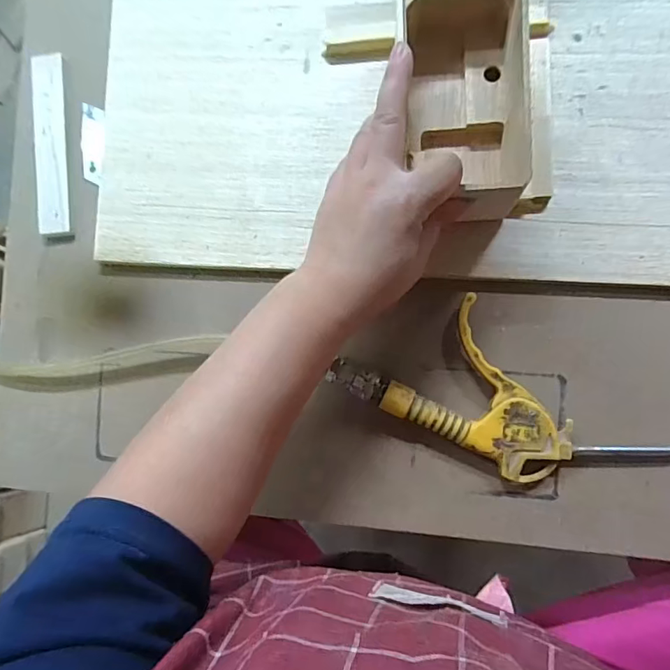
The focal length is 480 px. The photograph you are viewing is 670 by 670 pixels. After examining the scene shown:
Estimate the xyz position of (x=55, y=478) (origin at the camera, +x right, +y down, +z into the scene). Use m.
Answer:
(-0.214, 0.111, 0.357)

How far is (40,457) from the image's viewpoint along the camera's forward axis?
36.2cm

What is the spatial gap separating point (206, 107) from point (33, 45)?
0.475 feet

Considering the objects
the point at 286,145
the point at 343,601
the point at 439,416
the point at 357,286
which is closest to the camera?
the point at 343,601

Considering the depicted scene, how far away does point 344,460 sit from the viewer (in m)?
0.333

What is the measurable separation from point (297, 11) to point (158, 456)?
325 mm

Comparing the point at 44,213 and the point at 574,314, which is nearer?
the point at 574,314

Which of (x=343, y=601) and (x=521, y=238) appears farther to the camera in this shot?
(x=521, y=238)

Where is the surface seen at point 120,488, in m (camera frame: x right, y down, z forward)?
(-0.105, 0.076, 0.227)

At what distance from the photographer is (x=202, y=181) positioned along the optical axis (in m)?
0.362

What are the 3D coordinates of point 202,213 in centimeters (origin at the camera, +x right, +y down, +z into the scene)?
(-9.6, -8.5, 36.0)

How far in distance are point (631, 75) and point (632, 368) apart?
192 millimetres

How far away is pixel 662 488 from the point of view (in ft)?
1.002

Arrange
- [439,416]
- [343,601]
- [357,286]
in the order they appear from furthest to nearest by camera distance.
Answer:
[439,416] > [357,286] > [343,601]

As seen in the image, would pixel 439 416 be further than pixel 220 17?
No

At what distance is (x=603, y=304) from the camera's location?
0.329m

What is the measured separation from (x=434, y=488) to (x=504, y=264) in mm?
160

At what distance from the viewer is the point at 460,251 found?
32.1 centimetres

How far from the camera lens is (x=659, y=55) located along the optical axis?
33.6 centimetres

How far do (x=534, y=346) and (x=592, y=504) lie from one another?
0.371 ft

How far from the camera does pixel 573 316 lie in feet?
1.084

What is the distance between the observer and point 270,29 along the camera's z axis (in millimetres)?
370

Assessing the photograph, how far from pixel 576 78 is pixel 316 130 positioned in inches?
6.94
